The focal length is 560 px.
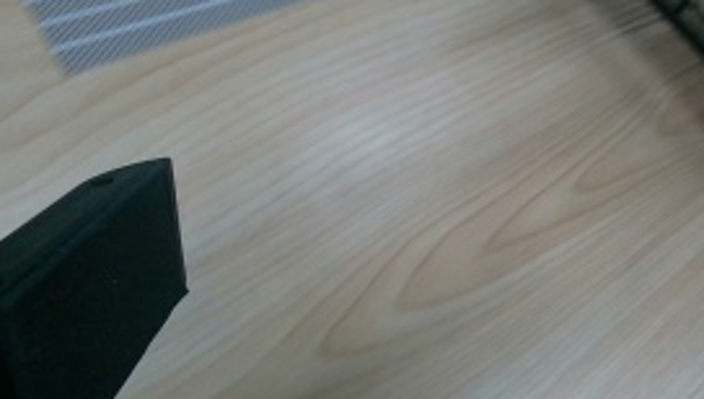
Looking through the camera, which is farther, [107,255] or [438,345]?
[438,345]

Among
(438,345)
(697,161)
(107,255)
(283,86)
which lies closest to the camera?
(107,255)

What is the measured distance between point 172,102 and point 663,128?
20.7 cm

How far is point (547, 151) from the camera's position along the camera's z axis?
8.74 inches

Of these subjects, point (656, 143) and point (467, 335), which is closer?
point (467, 335)

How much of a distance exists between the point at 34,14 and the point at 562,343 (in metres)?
0.219

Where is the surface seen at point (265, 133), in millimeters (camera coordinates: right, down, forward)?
(-31, -24, 203)

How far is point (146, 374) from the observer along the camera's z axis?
16.2 centimetres

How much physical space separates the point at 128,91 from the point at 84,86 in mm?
14

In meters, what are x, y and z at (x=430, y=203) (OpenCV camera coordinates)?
(0.029, 0.001, 0.201)

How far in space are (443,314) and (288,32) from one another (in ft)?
0.414

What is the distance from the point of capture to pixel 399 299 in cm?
18.3

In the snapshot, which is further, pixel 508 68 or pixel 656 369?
pixel 508 68

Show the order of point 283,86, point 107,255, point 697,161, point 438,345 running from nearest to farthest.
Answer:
point 107,255, point 438,345, point 283,86, point 697,161

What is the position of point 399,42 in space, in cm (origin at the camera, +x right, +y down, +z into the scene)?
(2.1, -6.7, 23.5)

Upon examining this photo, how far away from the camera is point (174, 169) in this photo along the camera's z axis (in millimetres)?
191

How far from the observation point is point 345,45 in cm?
22.9

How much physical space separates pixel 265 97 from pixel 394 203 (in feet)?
0.205

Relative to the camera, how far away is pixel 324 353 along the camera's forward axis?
6.77 inches

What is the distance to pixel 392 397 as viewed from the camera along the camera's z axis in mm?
169

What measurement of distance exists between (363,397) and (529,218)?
0.089m

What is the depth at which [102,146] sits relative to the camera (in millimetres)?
190

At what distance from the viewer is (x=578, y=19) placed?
0.264 meters
